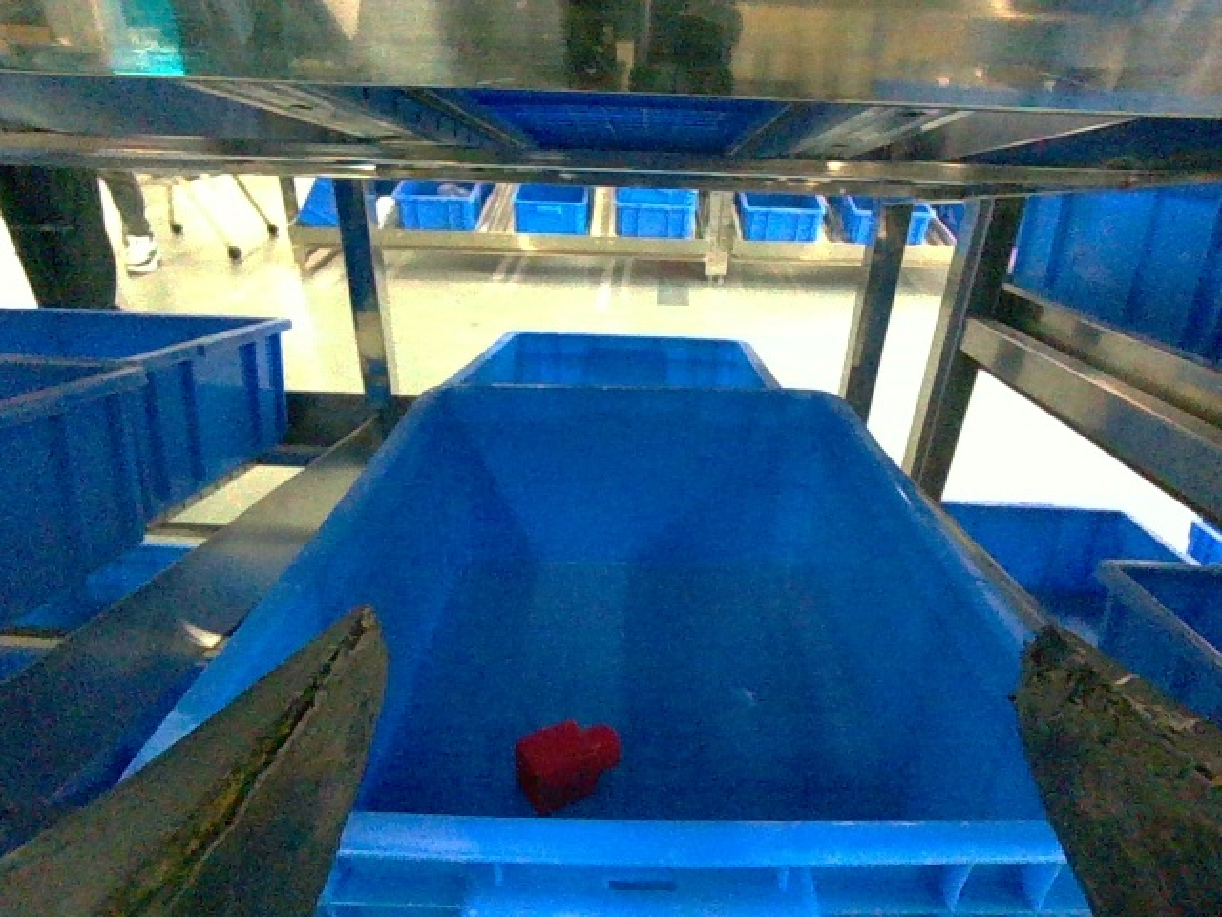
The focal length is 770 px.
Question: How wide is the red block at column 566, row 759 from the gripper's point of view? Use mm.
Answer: 60 millimetres

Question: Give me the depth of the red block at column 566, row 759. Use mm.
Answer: 423 millimetres

